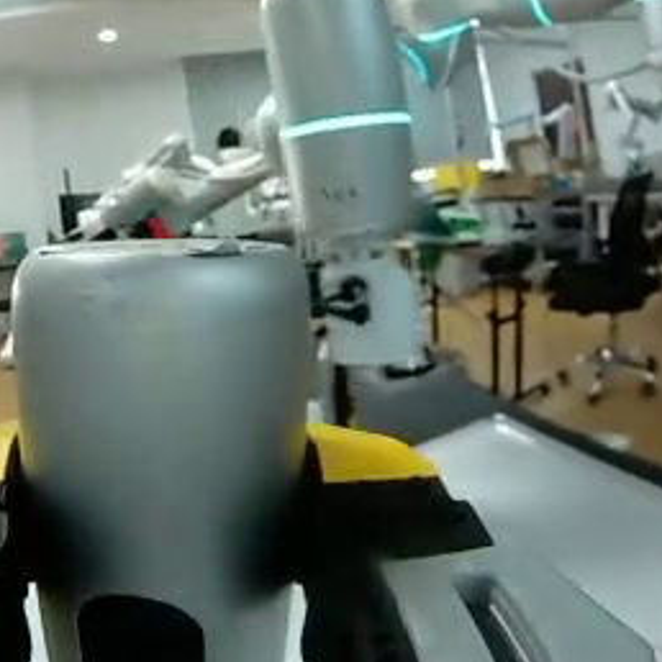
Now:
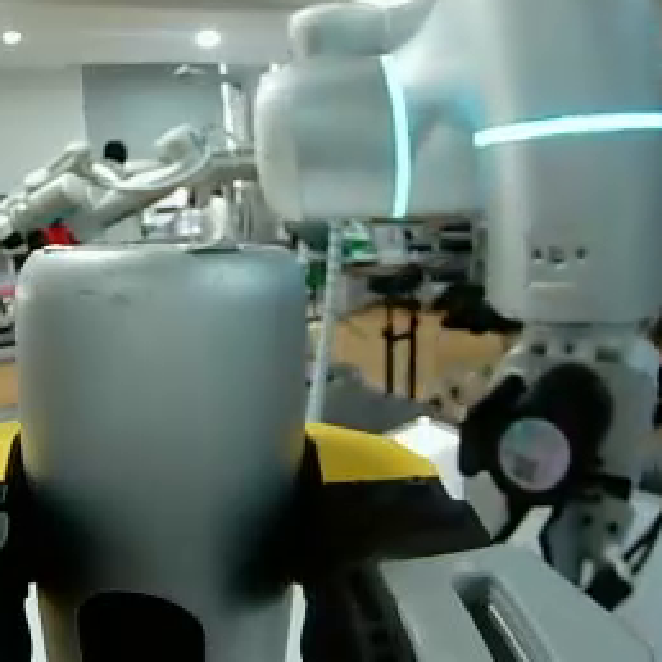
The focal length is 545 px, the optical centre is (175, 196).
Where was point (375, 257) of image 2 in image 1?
[480, 237]
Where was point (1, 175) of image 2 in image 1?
[108, 171]
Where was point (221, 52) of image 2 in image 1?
hidden
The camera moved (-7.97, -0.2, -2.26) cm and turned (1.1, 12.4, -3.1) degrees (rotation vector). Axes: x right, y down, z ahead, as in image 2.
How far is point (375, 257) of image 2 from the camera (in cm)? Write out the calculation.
Same point in image 1: (480, 237)
Lens distortion: too large to triangulate
Estimated depth ≈ 227.5 cm
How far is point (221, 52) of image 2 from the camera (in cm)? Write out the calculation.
Same point in image 1: hidden, so can't triangulate
Estimated depth ≈ 516.9 cm
